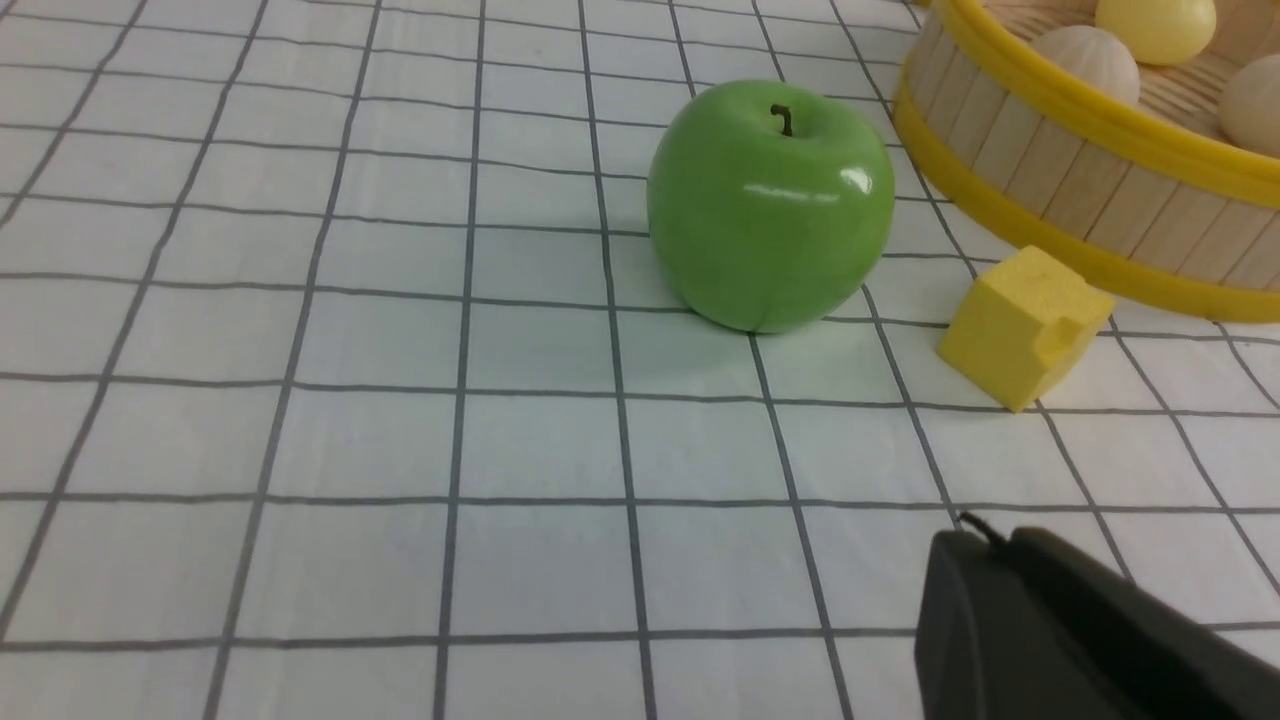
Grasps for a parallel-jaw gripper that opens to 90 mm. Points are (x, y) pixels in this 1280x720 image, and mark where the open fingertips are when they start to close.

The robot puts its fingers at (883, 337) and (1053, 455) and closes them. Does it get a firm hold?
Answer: No

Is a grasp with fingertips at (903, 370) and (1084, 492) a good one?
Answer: No

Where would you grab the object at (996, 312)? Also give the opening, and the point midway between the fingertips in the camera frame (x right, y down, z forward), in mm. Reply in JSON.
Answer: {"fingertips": [[942, 290], [1099, 403]], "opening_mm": 64, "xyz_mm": [127, -9, 310]}

